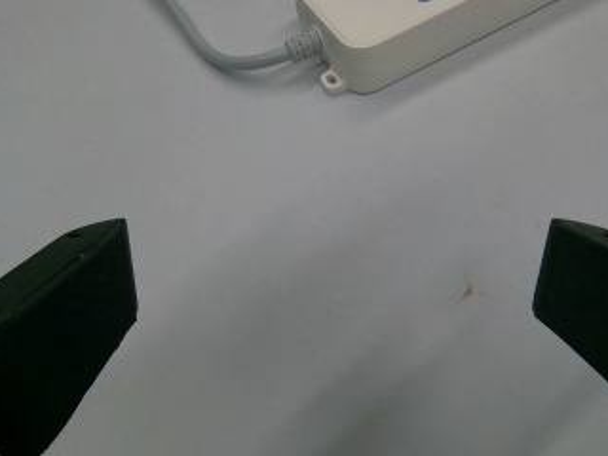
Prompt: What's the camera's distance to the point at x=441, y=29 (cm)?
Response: 18.8 centimeters.

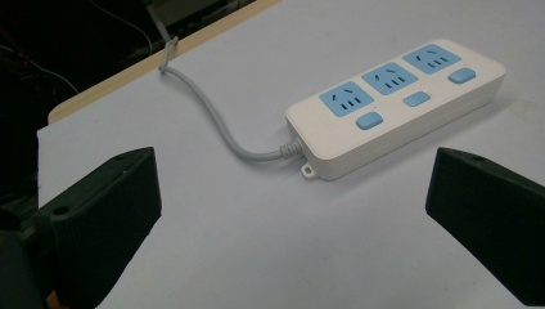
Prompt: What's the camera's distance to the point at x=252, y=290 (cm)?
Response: 18.1 centimeters.

